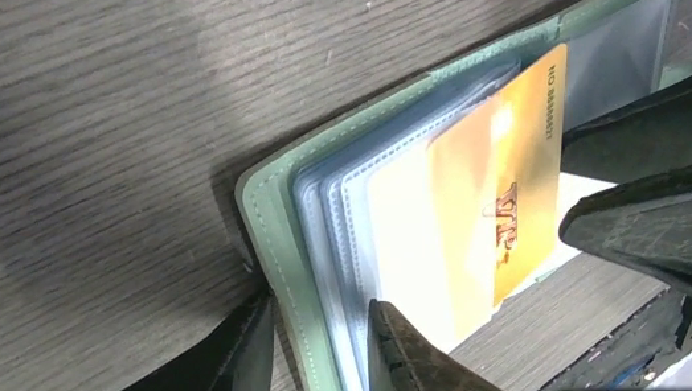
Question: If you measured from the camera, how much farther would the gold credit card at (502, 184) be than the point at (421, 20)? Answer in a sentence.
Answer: The gold credit card at (502, 184) is farther from the camera than the point at (421, 20) by 1.2 in.

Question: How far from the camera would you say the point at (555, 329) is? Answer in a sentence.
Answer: In camera coordinates, the point at (555, 329) has a depth of 10.7 in.

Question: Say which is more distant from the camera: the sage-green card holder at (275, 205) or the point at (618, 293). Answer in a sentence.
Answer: Of the sage-green card holder at (275, 205) and the point at (618, 293), the one sitting further away is the point at (618, 293).

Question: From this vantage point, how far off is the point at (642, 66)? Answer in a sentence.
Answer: From the lens, the point at (642, 66) is about 7.9 in away.

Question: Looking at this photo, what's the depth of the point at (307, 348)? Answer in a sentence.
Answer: Relative to the camera, the point at (307, 348) sits at a depth of 6.0 in.

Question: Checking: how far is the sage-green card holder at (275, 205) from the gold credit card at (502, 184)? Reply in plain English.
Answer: Straight-line distance, the sage-green card holder at (275, 205) to the gold credit card at (502, 184): 2.8 in.

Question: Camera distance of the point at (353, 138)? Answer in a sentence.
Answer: Seen from the camera, the point at (353, 138) lies at a depth of 5.4 in.

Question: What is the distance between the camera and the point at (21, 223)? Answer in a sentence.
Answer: From the viewpoint of this photo, the point at (21, 223) is 4.1 in away.

